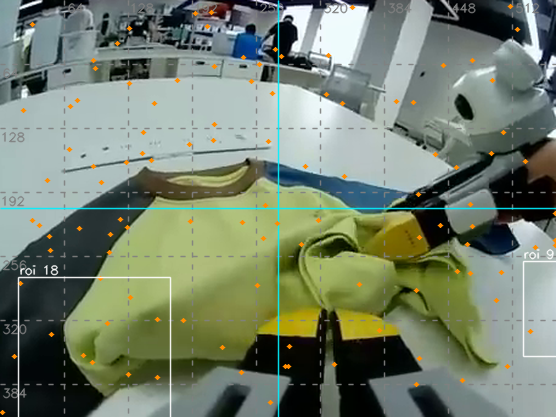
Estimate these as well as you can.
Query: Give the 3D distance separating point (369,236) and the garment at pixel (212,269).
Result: That's roughly 0.112 m.
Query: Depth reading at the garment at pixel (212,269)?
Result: About 0.150 m.
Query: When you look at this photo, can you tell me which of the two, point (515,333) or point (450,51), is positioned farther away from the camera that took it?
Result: My answer is point (450,51).
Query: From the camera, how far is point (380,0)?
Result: Its depth is about 3.295 m.
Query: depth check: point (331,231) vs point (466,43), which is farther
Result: Farther: point (466,43)
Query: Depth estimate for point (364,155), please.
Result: Maybe 0.427 m.
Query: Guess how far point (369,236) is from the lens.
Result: 0.178 m from the camera.
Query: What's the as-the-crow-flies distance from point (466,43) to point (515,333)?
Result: Roughly 5.452 m.
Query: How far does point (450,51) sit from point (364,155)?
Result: roughly 5.207 m
